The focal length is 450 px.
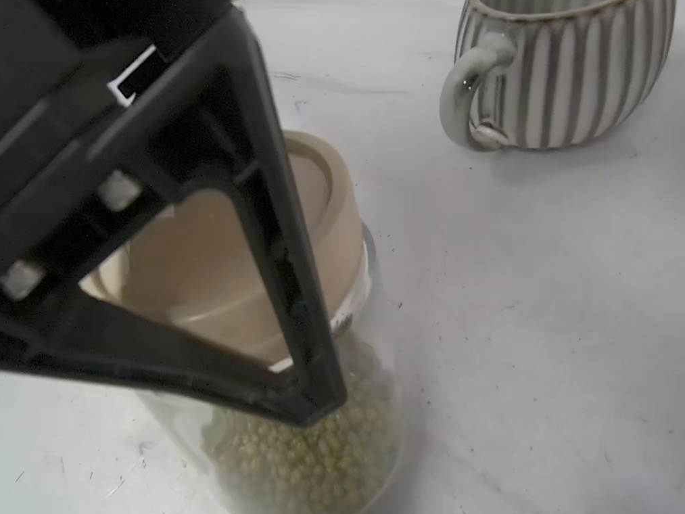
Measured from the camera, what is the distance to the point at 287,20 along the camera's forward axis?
1.587 feet

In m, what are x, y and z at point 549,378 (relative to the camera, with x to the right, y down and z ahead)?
(0.085, 0.048, 0.197)

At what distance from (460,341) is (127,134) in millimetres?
182

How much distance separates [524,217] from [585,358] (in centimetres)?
8.1

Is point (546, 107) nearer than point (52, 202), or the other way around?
point (52, 202)

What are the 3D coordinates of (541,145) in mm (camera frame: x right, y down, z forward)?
(106, -55, 263)

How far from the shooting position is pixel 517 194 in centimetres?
26.6

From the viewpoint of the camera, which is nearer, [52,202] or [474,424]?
[52,202]

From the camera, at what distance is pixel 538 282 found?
0.228 metres

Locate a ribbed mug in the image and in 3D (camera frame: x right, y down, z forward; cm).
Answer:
(567,28), at (9.9, -9.4, 22.2)

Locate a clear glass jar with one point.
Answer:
[301, 450]

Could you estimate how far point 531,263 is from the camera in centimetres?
23.5

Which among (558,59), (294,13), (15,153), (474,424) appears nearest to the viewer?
(15,153)

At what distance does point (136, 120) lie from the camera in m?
0.060

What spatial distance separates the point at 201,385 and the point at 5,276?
4.3 centimetres

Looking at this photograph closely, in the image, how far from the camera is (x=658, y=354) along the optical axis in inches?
7.72

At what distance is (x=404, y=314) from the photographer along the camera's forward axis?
0.752 ft

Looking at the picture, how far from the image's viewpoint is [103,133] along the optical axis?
0.060m

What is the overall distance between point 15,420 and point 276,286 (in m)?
0.242
